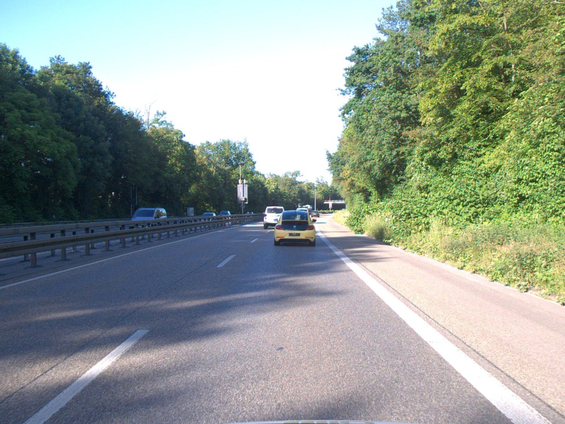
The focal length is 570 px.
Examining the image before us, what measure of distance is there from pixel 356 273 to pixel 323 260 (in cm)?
344

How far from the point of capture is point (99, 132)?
55121 millimetres

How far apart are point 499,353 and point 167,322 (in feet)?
13.9

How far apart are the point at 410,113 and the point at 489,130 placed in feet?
63.1

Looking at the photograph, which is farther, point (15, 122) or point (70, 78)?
point (70, 78)

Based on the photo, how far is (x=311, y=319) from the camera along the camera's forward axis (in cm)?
807

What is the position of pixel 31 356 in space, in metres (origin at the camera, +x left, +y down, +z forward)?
(2.57, 1.42, 5.94)

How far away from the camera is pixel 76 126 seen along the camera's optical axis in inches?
2112

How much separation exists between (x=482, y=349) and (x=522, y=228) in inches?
428

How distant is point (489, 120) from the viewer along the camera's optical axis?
26295mm

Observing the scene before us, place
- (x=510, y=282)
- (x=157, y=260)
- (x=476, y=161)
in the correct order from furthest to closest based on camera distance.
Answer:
(x=476, y=161) > (x=157, y=260) > (x=510, y=282)

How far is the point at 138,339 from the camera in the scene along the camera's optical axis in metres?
6.79

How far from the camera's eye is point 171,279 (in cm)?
1218

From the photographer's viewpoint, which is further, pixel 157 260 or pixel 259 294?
pixel 157 260

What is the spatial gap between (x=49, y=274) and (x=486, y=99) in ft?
63.3

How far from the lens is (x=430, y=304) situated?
30.7 ft

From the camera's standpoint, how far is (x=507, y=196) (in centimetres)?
2132

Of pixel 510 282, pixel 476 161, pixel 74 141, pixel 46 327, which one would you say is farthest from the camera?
pixel 74 141

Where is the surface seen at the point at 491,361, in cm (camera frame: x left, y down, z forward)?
(-217, 148, 587)

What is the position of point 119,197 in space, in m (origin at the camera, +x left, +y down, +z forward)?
(21.26, -1.80, 75.26)

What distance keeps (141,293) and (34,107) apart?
3933 centimetres

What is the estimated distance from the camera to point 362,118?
147 ft

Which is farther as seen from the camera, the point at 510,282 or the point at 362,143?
the point at 362,143
